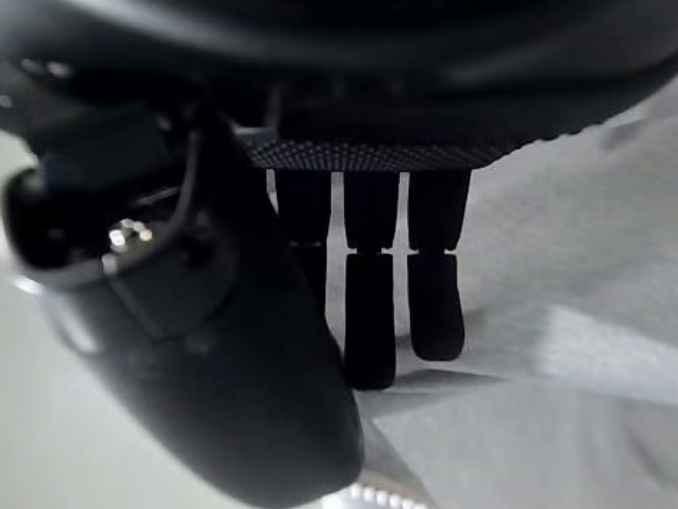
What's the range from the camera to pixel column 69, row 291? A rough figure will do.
0.05 meters

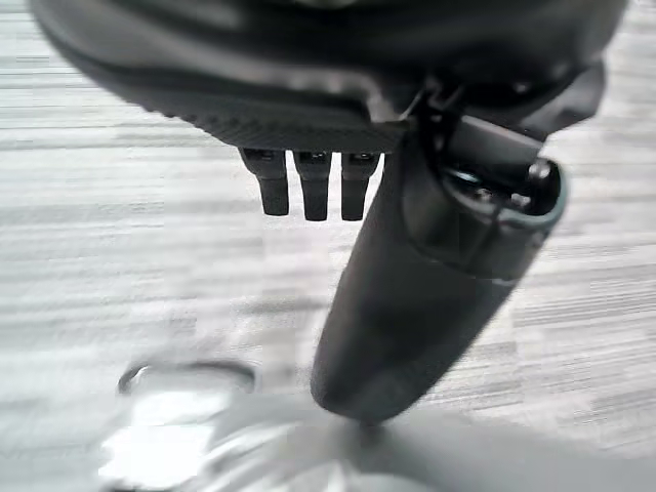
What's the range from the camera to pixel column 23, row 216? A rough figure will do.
0.51 meters

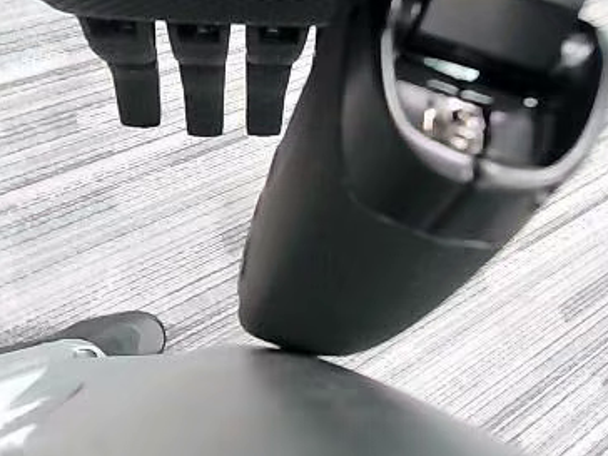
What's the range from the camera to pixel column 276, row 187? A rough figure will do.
0.08 meters

